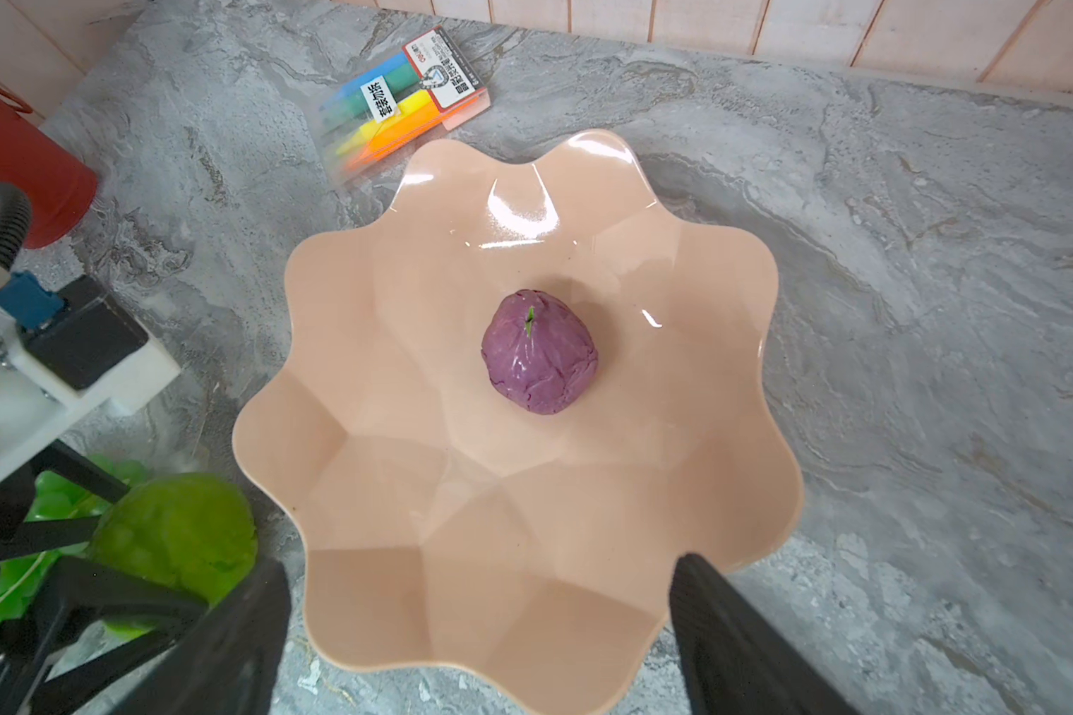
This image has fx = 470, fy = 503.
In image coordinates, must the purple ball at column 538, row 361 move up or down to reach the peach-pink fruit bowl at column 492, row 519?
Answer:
down
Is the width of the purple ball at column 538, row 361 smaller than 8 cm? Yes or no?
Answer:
Yes
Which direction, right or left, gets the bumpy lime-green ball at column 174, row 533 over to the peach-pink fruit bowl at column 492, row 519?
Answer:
right
